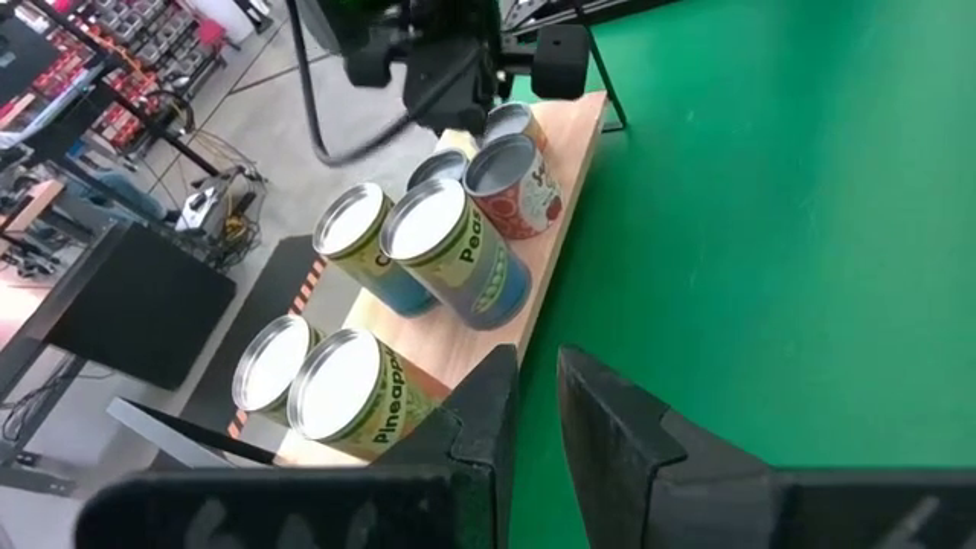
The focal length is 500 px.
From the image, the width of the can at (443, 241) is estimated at 58 millimetres.
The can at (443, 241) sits 301 millimetres from the camera.
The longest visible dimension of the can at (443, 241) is 112 millimetres.
